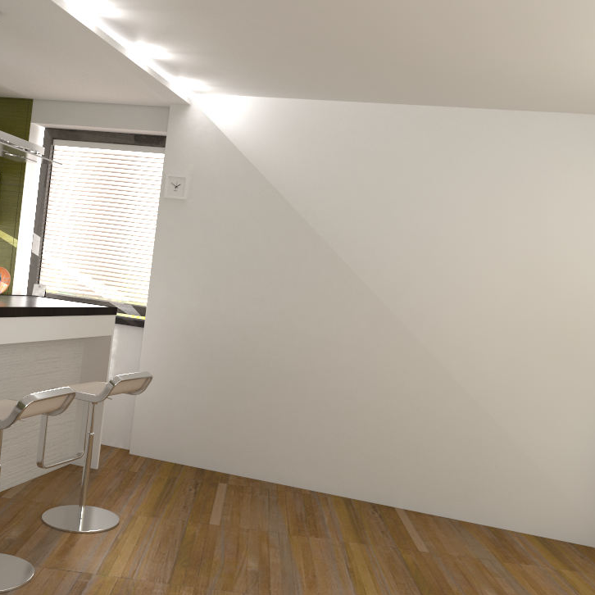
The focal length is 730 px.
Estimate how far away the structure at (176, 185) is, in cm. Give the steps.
Opposite edges: (165, 187), (188, 187)
Actual size ≈ 17.6 cm
Size in pixels = 188 − 165 = 23 px
Depth = focal length × actual size ÷ size in pixels = 730 × 17.6 ÷ 23 = 558.6 cm
